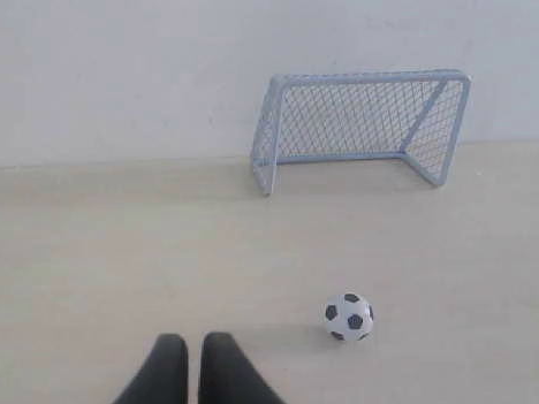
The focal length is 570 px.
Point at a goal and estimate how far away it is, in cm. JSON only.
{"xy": [361, 126], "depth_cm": 68.8}
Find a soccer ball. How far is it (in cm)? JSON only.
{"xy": [349, 317], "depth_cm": 38.5}
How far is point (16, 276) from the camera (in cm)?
47.7
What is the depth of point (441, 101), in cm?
65.6
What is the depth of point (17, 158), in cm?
66.2
